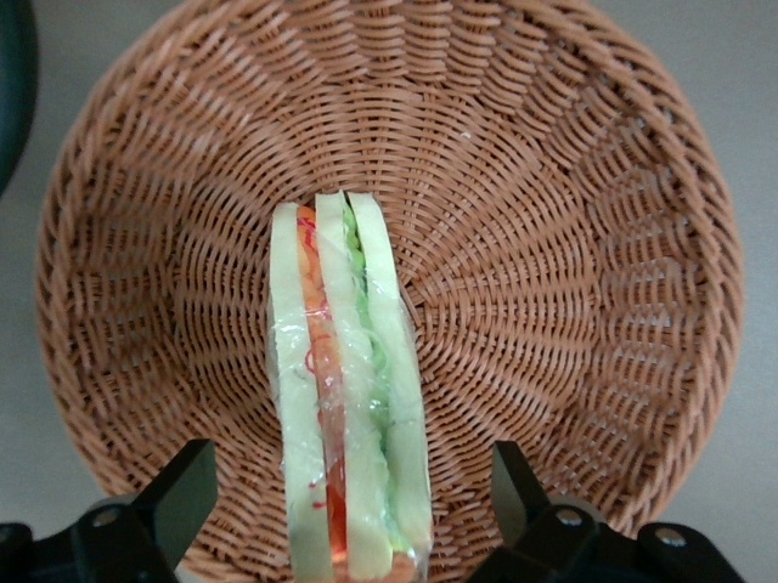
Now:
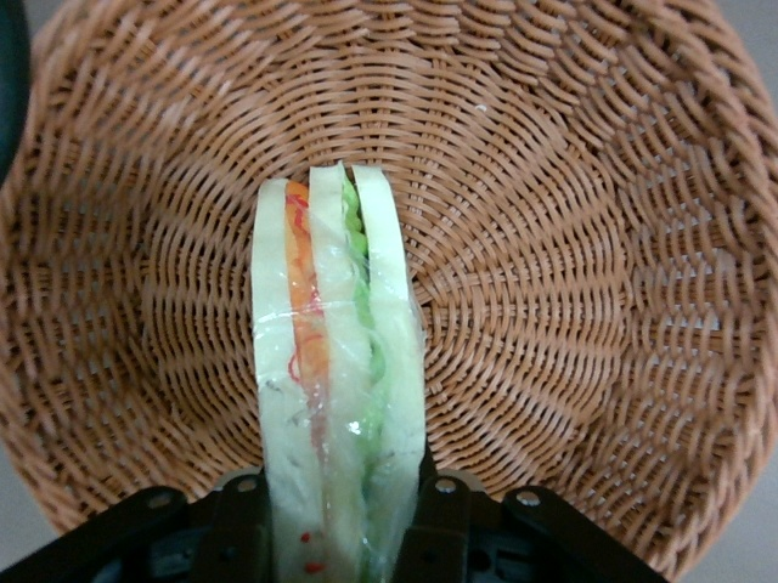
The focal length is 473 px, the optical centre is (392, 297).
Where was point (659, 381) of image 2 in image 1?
[623, 371]
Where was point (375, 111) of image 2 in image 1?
[374, 139]
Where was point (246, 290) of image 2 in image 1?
[264, 294]
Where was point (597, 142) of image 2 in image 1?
[567, 164]
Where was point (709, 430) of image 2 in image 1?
[660, 412]
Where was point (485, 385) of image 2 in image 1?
[472, 375]
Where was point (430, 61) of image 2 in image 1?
[422, 95]
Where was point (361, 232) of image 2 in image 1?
[359, 249]
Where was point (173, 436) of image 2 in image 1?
[201, 420]
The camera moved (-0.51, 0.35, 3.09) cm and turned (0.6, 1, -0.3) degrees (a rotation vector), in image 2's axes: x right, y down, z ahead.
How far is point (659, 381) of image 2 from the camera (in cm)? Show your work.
In image 1: (623, 371)
Lens distortion: small
With the camera's turn undone = (623, 371) rotated by (-0.6, -1, 0.3) degrees = (613, 377)
Disparity in x = 613 - 659 = -46 px
Pixels from centre = 613 - 392 = 221 px
Depth = (focal length * move right - pixels from centre * move ahead) / disparity = (473 * (-0.51) - 221 * 3.09) / (-46) = (-241.23 - 682.89) / (-46) = -924.12 / (-46) = 20.1 cm
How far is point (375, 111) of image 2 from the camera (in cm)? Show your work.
In image 1: (374, 139)
Lens distortion: small
With the camera's turn undone = (374, 139) rotated by (-0.6, -1, 0.3) degrees = (367, 144)
Disparity in y = 144 - 111 = 33 px
Pixels from centre = 144 - 297 = -153 px
Depth = (focal length * move down - pixels from centre * move ahead) / disparity = (473 * 0.35 - (-153) * 3.09) / 33 = (165.55 - (-472.77)) / 33 = 638.32 / 33 = 19.3 cm
